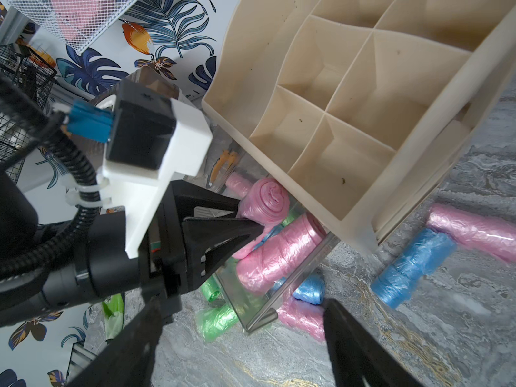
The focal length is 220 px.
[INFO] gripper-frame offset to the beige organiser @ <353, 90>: Right: 8 cm, up: 8 cm, forward: 11 cm.
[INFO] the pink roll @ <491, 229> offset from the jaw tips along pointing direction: 15 cm.
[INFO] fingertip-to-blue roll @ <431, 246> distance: 30 cm.
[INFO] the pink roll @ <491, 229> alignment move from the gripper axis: Right: 29 cm, down: 7 cm.
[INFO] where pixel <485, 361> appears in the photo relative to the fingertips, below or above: Below.
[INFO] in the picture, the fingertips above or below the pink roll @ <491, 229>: Below.
